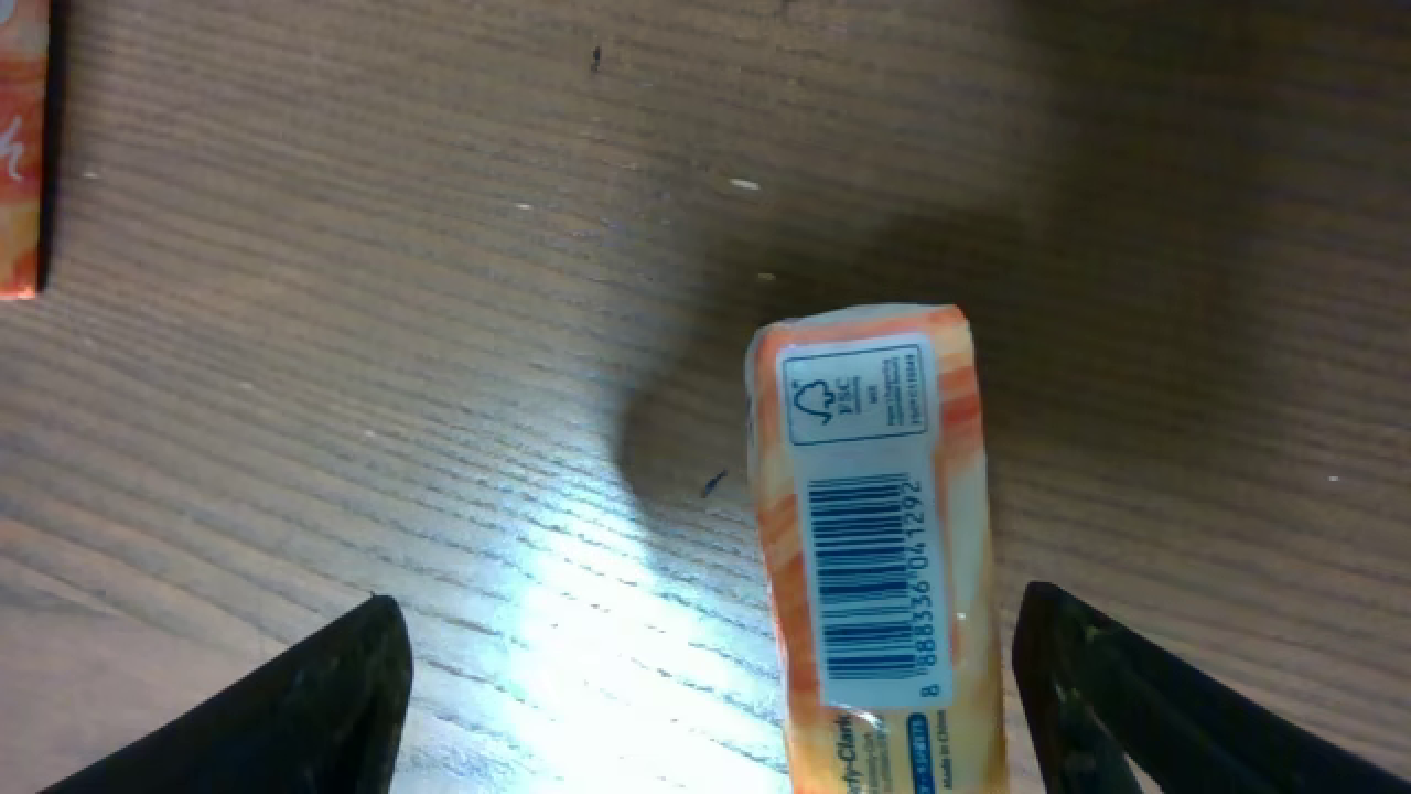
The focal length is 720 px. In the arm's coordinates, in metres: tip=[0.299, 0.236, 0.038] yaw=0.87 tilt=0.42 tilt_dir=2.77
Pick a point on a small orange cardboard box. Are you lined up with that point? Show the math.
Small orange cardboard box: pixel (874, 552)
Going straight down, the gripper lands at: (734, 560)
Gap right in the picture: about 0.023 m
Gap up in the picture: about 0.017 m
Picture right, in the arm's axes = (cos(yaw), sin(yaw)) = (cos(0.87), sin(0.87)) = (0.645, 0.764)
Picture up, in the arm's axes = (-sin(yaw), cos(yaw)) = (-0.764, 0.645)
Move = gap right * picture right + gap up * picture up = 0.023 * (0.645, 0.764) + 0.017 * (-0.764, 0.645) = (0.002, 0.029) m
Goal = tip + move = (0.299, 0.236) + (0.002, 0.029) = (0.301, 0.265) m
Distance to move = sqrt(0.002^2 + 0.029^2) = 0.029 m
Lined up (within 0.02 m)? 0.029 >= 0.02, so no
